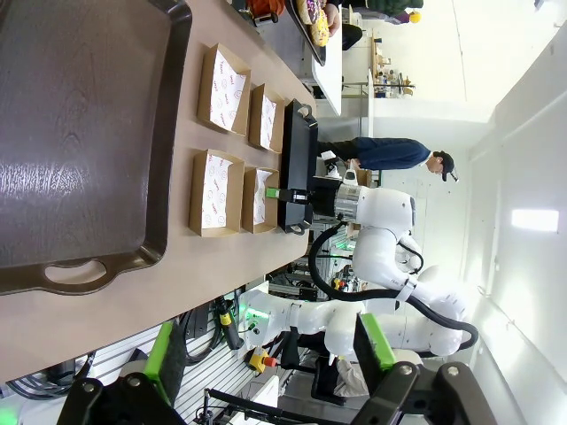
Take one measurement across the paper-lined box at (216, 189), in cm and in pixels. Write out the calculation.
True span ≈ 15.7 cm
Edge pixels: (213, 236), (219, 151)
Span in pixels = √((219 − 213)² + (236 − 151)²) = 85 px
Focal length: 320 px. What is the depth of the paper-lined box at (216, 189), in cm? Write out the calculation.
Distance from the camera = focal length × true span / span in pixels = 320 × 15.7 / 85 = 59.1 cm
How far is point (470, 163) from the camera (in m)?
4.426
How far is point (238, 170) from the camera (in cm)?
62.6
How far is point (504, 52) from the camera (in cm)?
345.1
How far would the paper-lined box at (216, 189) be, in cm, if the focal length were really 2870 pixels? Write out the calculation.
Distance from the camera = focal length × true span / span in pixels = 2870 × 15.7 / 85 = 530.1 cm
